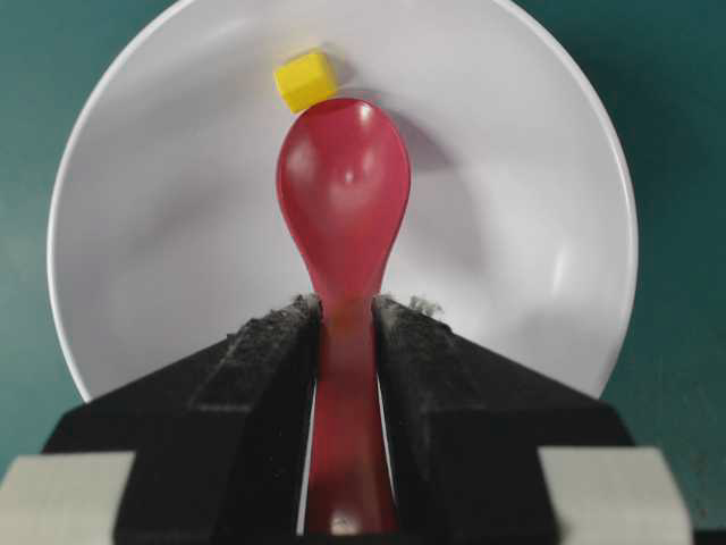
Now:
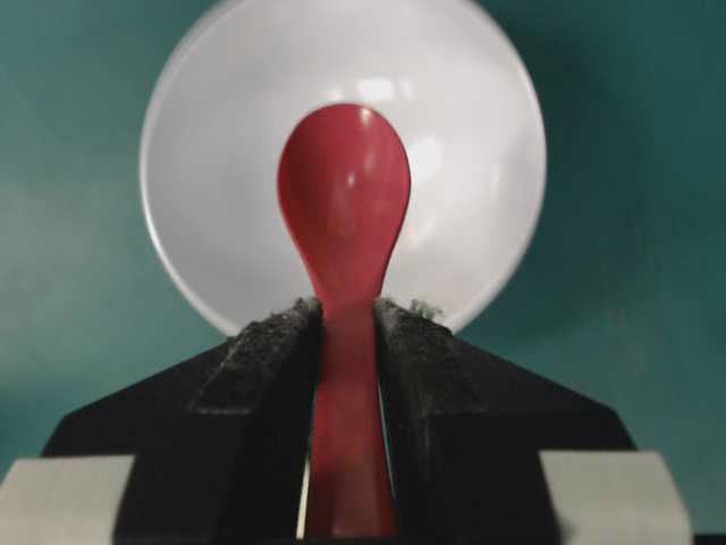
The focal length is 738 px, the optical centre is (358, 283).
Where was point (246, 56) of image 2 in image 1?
[226, 165]
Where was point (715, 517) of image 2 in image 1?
out of view
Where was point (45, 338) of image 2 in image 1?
out of view
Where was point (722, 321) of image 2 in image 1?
out of view
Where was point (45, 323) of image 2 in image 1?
out of view
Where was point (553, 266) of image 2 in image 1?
hidden
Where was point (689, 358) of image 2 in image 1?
out of view
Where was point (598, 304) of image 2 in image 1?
hidden
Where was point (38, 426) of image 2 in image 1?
out of view
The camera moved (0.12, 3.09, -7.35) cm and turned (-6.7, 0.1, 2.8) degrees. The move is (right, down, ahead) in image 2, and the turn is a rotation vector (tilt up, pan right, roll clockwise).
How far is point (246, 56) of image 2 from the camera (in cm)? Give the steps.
Match in image 1: (226, 165)
Lens distortion: small
Corrected for the turn = (226, 165) rotated by (6.7, -0.1, -2.8) degrees = (213, 81)
Disparity in x = 213 - 246 = -33 px
Pixels from centre = 213 - 358 = -145 px
Depth = (focal length * move right - pixels from centre * move ahead) / disparity = (738 * 0.12 - (-145) * (-7.35)) / (-33) = (88.56 - 1065.75) / (-33) = -977.19 / (-33) = 29.6 cm
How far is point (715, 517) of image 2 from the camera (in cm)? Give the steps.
Match in image 1: out of view, so can't triangulate
Estimated depth ≈ 31.6 cm
